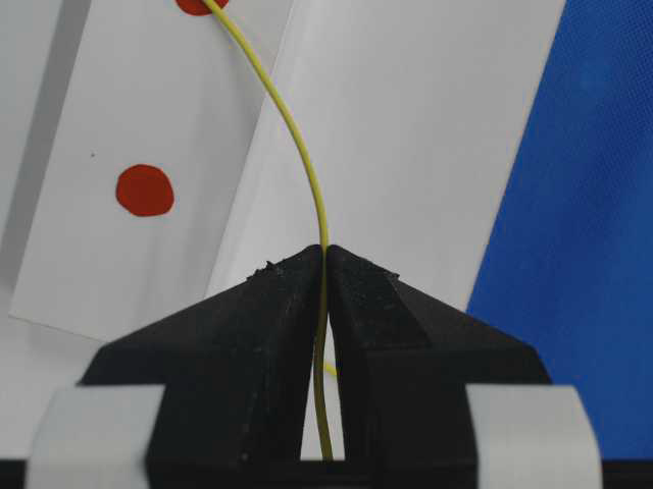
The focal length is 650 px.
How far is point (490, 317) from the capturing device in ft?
0.746

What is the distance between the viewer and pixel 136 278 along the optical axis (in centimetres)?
19.2

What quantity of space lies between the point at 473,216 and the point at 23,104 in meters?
0.150

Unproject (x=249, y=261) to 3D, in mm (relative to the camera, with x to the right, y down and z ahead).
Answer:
(-21, 7, 213)

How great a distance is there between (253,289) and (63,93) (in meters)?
0.123

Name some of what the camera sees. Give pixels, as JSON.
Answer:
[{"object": "solder", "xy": [304, 153]}]

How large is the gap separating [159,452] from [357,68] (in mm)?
168

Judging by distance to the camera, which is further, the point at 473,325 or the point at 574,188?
the point at 574,188

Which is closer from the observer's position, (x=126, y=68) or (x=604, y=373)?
(x=126, y=68)

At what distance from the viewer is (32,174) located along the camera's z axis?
202 millimetres

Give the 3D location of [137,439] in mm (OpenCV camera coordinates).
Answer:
(-18, 20, 66)

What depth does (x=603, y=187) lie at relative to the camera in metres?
0.228

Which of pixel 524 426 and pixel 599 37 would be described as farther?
pixel 599 37

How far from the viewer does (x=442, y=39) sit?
213mm

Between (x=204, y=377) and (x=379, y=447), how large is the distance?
0.82 inches

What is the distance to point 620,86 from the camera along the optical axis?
0.737ft

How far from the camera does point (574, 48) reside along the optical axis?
8.70 inches

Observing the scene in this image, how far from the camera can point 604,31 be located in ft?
0.728
